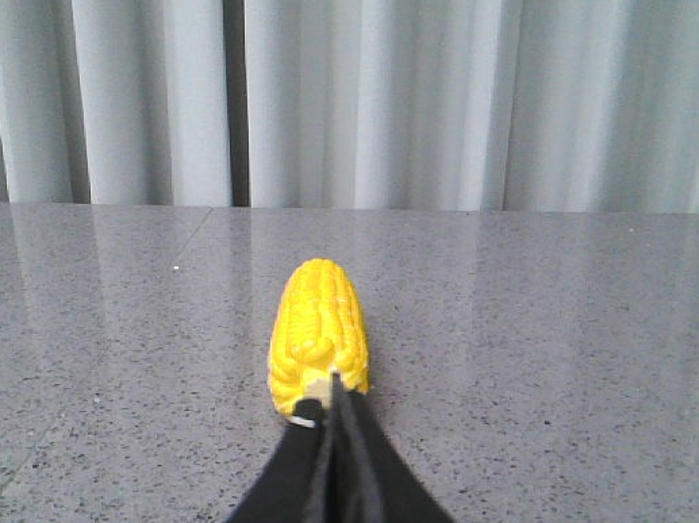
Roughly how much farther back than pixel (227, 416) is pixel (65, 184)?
Around 414 millimetres
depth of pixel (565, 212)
Around 698 millimetres
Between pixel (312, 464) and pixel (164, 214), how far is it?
Around 605 millimetres
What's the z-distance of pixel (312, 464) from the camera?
Around 88 millimetres
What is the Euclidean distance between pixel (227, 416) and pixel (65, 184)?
Around 514 millimetres
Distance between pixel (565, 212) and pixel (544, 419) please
Around 413 millimetres
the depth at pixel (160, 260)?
Around 531 millimetres
